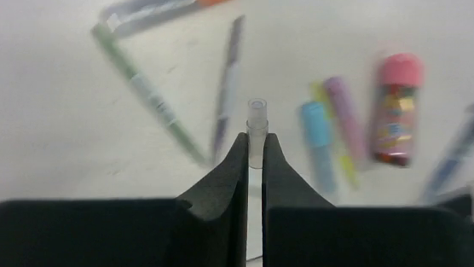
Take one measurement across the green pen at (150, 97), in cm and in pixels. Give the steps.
Actual size ~ 13.5 cm
Endpoints: (95, 25), (202, 165)
Size in pixels = sqrt((202 - 95)**2 + (165 - 25)**2) = 176 px
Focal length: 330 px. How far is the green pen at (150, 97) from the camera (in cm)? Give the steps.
Depth = focal length * actual size / size in pixels = 330 * 13.5 / 176 = 25.3 cm
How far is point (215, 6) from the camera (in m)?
0.28
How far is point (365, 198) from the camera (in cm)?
38.3
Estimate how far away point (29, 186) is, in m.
0.22
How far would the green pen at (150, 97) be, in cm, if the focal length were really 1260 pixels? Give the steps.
Depth = focal length * actual size / size in pixels = 1260 * 13.5 / 176 = 96.6 cm
